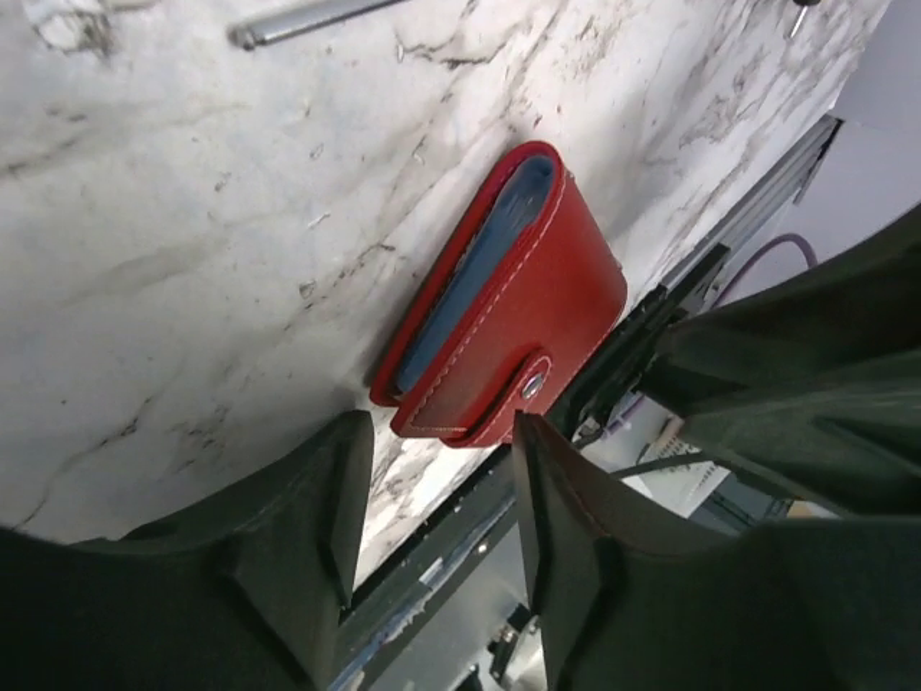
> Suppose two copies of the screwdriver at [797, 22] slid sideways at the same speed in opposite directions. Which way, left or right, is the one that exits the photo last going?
left
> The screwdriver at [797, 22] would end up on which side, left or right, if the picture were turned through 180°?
left
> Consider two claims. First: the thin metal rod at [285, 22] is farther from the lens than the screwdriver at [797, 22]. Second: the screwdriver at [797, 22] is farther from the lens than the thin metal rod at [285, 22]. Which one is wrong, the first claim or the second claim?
the first claim
